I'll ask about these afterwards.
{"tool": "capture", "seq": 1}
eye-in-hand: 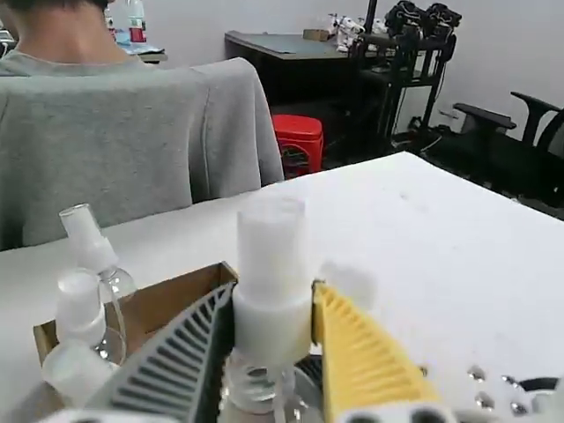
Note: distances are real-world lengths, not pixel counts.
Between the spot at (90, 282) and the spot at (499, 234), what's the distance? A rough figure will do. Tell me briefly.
49 centimeters
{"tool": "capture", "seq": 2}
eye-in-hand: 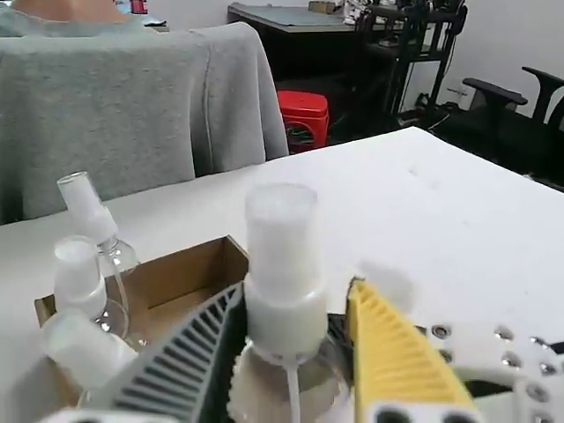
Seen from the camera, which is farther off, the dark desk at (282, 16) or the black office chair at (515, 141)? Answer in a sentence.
That would be the dark desk.
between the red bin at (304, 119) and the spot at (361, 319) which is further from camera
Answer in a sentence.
I think the red bin at (304, 119).
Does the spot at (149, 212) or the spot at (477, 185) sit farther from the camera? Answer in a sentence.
The spot at (477, 185), it's more distant.
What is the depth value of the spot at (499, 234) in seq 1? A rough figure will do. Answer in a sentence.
Its depth is about 51 centimeters.
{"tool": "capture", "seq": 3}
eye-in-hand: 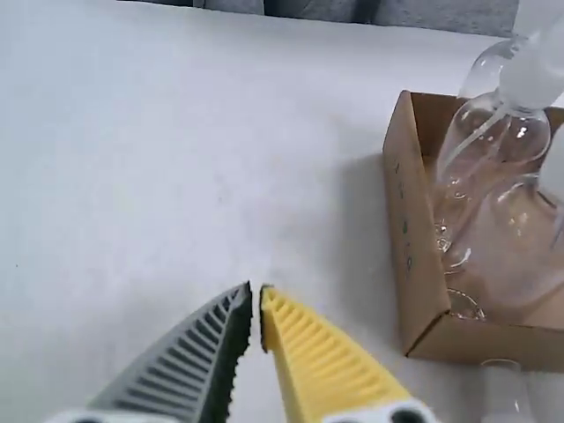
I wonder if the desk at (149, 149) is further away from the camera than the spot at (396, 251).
yep
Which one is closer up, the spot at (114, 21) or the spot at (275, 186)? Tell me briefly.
Looks like the spot at (275, 186).
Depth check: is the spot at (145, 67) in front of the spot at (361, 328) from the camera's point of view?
nope
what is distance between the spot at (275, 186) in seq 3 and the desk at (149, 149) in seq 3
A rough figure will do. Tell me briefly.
Around 9 centimeters.
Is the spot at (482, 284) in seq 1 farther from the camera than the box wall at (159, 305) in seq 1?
yep
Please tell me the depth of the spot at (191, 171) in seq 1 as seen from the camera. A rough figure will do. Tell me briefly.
Somewhere near 53 centimeters.
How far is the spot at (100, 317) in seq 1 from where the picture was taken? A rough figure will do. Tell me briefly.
Around 19 centimeters.
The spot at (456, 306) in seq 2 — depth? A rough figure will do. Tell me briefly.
Approximately 36 centimeters.
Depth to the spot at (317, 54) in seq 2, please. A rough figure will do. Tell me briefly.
201 centimeters or so.
